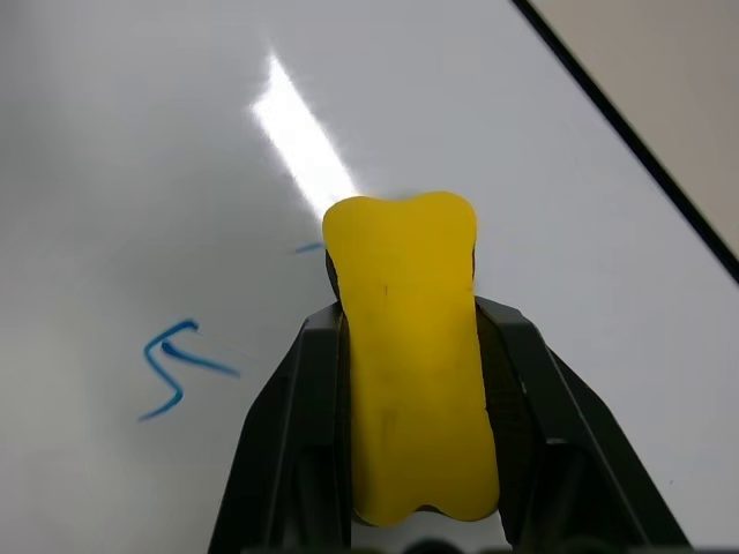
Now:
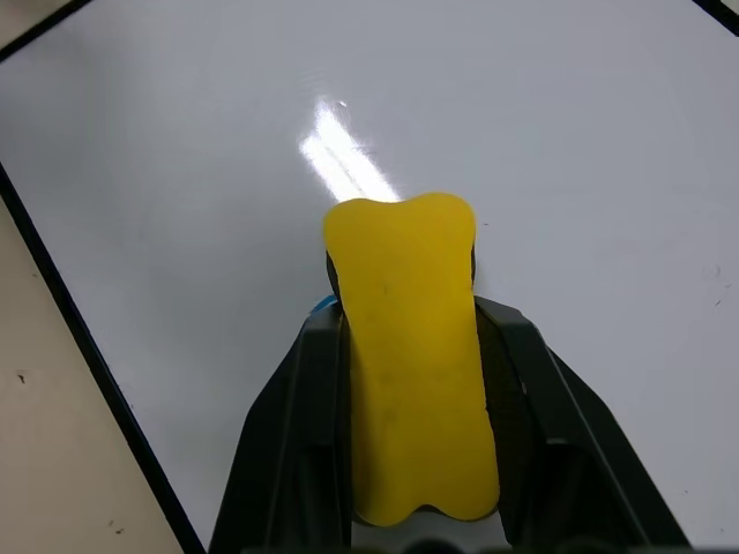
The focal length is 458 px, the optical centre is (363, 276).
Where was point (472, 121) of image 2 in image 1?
[355, 104]
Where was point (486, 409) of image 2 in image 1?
on the gripper
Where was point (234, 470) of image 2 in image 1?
on the gripper
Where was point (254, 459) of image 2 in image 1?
on the gripper
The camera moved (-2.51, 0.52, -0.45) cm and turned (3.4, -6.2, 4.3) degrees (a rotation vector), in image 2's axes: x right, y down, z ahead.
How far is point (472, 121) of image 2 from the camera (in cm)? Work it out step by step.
Same point in image 1: (355, 104)
Lens distortion: small
Corrected for the turn = (355, 104) rotated by (-3.4, 6.2, -4.3) degrees = (393, 133)
Shift in x = 393 - 472 = -79 px
Pixels from centre = 393 - 363 = 30 px
Depth = (focal length * move right - pixels from centre * move ahead) / shift = (458 * (-2.51) - 30 * (-0.45)) / (-79) = (-1149.58 - (-13.5)) / (-79) = -1136.08 / (-79) = 14.4 cm
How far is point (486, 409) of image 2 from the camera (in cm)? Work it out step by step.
Same point in image 1: it moves with the camera, so can't triangulate
Depth ≈ 8.2 cm
